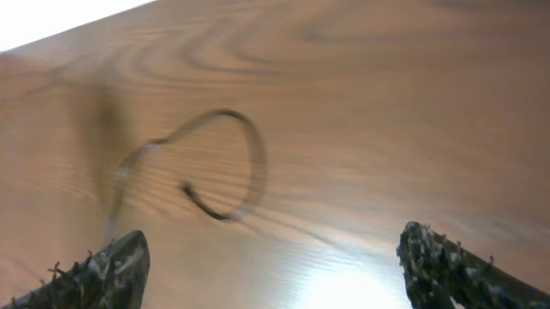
The spot at (72, 79) — depth?
Answer: 59.7 cm
How far back is the spot at (233, 69) relative to the spot at (415, 122), as seen by the camera?
Answer: 10.7 cm
Using depth, how far is the spot at (144, 139) from the spot at (72, 79)?
Answer: 26.7 cm
How far from the camera would you say the spot at (483, 230) is?
Answer: 26.7 cm
Is the spot at (19, 262) less than 98 cm away from where the picture was taken? (yes/no)
Answer: Yes
